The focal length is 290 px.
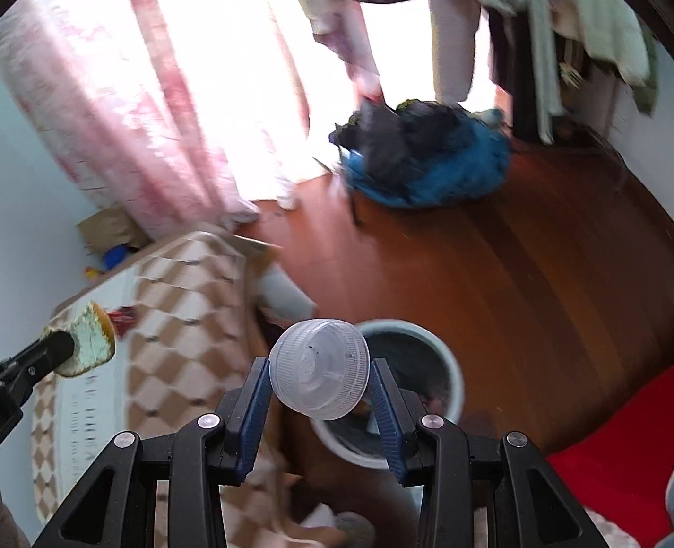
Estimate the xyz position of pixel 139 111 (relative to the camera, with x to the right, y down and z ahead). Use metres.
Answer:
(-0.630, -0.550, 0.685)

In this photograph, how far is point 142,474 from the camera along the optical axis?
0.166 feet

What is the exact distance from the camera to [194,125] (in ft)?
2.577

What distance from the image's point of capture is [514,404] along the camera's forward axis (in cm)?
59.3

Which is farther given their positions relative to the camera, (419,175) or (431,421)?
(419,175)

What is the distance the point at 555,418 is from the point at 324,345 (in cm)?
78.4

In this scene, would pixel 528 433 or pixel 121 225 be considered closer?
pixel 528 433

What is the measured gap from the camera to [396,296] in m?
0.845

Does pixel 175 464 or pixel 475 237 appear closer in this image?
pixel 175 464

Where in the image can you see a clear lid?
(320, 375)

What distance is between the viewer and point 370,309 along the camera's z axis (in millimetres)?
837

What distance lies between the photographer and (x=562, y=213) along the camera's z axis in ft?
2.894

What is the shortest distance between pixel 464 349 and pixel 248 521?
0.649 m

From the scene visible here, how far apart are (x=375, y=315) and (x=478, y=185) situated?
1.851ft

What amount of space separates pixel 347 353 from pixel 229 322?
377mm

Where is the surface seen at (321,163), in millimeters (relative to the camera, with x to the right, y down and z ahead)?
(-61, -472, 1185)

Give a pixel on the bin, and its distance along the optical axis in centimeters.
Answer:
[452, 372], 42.8 centimeters

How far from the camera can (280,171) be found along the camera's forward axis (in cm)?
104.9

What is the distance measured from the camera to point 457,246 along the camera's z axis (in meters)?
0.897
